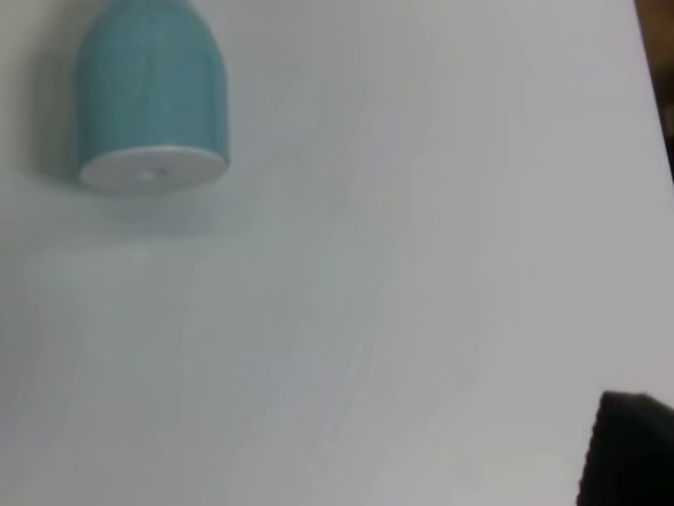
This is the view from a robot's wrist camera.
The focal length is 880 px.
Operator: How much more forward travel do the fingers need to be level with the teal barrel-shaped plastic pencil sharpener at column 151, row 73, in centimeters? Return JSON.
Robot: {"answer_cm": 21.7}
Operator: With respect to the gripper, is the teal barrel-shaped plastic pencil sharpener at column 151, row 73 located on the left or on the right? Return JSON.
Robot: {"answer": "left"}
